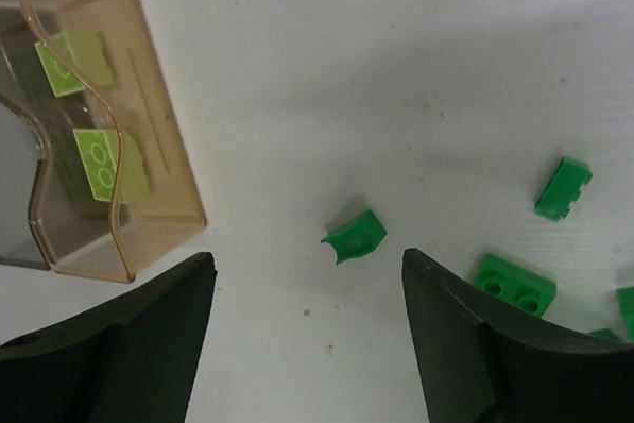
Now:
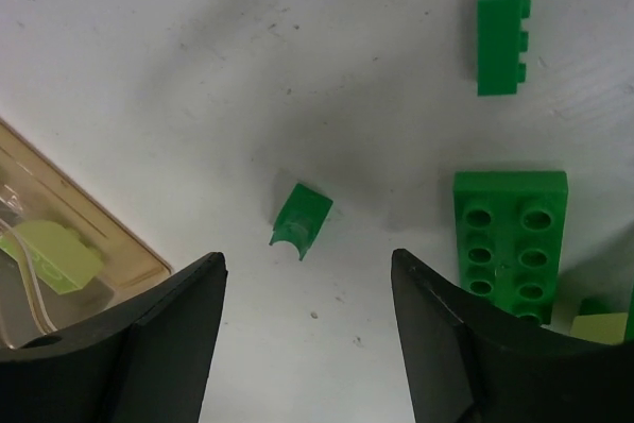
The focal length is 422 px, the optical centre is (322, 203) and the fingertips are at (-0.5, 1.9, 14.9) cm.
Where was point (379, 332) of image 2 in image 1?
[353, 347]
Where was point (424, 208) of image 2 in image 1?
[451, 268]
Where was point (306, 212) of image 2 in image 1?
[372, 233]
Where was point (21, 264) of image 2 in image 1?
[84, 160]
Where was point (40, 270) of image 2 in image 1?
[94, 172]
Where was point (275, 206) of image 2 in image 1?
[339, 217]
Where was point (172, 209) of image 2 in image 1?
[248, 180]
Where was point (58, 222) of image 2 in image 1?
[137, 143]
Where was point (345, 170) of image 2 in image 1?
[411, 217]
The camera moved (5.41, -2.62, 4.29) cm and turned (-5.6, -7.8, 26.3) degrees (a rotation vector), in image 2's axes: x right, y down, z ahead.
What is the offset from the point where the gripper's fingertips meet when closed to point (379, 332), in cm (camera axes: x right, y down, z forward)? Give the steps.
Match in image 1: (353, 347)
Lens distortion: small
Corrected for the turn = (353, 347) rotated by (5.6, 7.8, -26.3) degrees = (460, 266)
Shift in x = 460 − 379 = 81 px
Pixels from centre = 460 − 322 = 138 px
Depth = (focal length × move right − pixels from centre × move ahead) / shift = (422 × 5.41 − 138 × 4.29) / 81 = (2283.02 − 592.02) / 81 = 1691 / 81 = 20.9 cm
Right of the camera = (x − centre x) × depth / focal length = (379 − 322) × 20.9 / 422 = 2.8 cm
Down from the camera = (y − centre y) × depth / focal length = (332 − 203) × 20.9 / 422 = 6.4 cm
Offset = (right, down, depth) − fingertips = (2.8, 6.4, 20.9) − (-0.5, 1.9, 14.9) = (3.3, 4.5, 6.0) cm
Between the fingers? no
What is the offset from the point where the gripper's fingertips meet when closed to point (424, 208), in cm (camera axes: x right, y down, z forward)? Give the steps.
Match in image 1: (451, 268)
Lens distortion: small
Corrected for the turn = (451, 268) rotated by (5.6, 7.8, -26.3) degrees = (522, 150)
Shift in x = 522 − 424 = 98 px
Pixels from centre = 522 − 322 = 200 px
Depth = (focal length × move right − pixels from centre × move ahead) / shift = (422 × 5.41 − 200 × 4.29) / 98 = (2283.02 − 858) / 98 = 1425.02 / 98 = 14.5 cm
Right of the camera = (x − centre x) × depth / focal length = (424 − 322) × 14.5 / 422 = 3.5 cm
Down from the camera = (y − centre y) × depth / focal length = (208 − 203) × 14.5 / 422 = 0.2 cm
Offset = (right, down, depth) − fingertips = (3.5, 0.2, 14.5) − (-0.5, 1.9, 14.9) = (4.0, -1.7, -0.4) cm
Between the fingers? maybe
